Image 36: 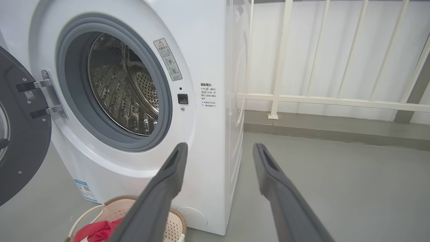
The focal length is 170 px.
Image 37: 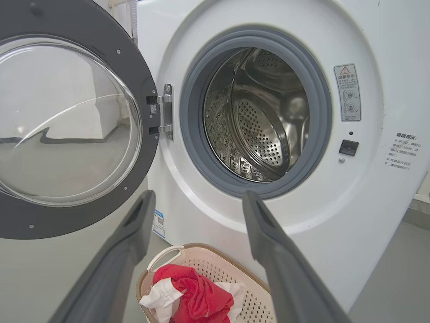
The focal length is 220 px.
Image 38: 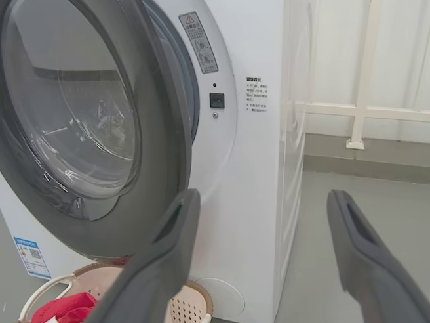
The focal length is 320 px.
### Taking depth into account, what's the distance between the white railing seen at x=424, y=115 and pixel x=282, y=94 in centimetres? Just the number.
97.3

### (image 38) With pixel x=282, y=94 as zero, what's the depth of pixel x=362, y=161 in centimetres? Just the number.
75.3

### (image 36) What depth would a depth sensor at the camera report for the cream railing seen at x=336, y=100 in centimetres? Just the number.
103.3

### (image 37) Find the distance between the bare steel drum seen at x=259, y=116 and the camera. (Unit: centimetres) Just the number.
79.6

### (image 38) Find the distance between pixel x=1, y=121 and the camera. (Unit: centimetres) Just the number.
57.7

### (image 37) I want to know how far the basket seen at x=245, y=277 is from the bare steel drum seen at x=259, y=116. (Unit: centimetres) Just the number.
51.5

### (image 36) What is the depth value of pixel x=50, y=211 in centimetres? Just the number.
62.3

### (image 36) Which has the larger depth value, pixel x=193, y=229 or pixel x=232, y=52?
pixel x=193, y=229

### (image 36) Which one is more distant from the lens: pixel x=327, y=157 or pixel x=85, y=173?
pixel x=327, y=157

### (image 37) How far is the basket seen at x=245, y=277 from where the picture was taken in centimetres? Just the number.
52.0

